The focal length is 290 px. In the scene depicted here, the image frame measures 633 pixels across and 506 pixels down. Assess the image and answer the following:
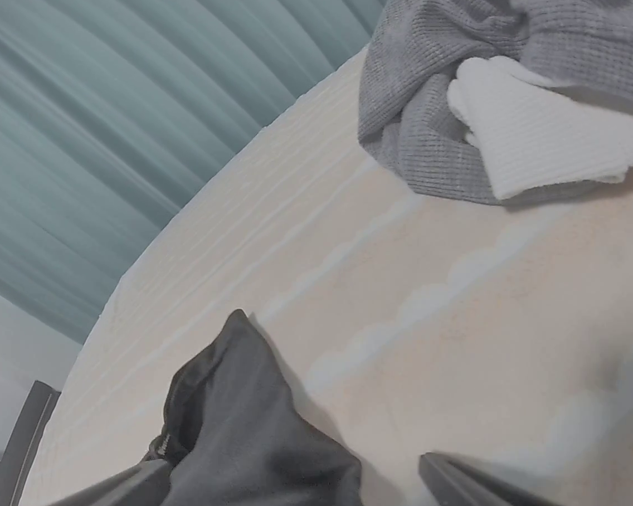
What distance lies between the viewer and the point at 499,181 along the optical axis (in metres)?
0.125

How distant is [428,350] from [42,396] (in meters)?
2.559

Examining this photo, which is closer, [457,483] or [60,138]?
[457,483]

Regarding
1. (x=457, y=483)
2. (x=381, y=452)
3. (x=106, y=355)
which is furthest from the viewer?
(x=106, y=355)

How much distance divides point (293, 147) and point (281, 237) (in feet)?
0.866

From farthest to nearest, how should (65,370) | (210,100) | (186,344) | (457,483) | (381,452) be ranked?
(65,370)
(210,100)
(186,344)
(381,452)
(457,483)

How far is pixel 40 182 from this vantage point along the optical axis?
1.168 m

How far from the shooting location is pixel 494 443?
2.89 inches

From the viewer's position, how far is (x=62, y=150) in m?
1.119

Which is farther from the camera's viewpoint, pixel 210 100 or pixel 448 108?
pixel 210 100

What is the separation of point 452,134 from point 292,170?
259 millimetres

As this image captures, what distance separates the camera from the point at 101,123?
1.110 m

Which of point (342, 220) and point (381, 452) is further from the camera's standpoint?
point (342, 220)

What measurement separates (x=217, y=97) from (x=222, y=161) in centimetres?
28.7

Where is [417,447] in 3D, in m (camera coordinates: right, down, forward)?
(0.039, 0.068, 0.087)

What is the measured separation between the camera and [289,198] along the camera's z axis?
0.331 metres

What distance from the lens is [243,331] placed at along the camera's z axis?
0.596 feet

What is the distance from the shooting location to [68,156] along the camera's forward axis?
45.08 inches

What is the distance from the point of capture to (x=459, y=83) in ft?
0.503

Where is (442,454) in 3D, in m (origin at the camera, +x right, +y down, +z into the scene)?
(0.046, 0.066, 0.080)

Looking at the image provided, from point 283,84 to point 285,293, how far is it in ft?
4.043

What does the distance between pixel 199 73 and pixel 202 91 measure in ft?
0.262

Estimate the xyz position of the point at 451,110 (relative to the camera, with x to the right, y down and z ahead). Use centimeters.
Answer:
(7.9, -8.6, 16.0)
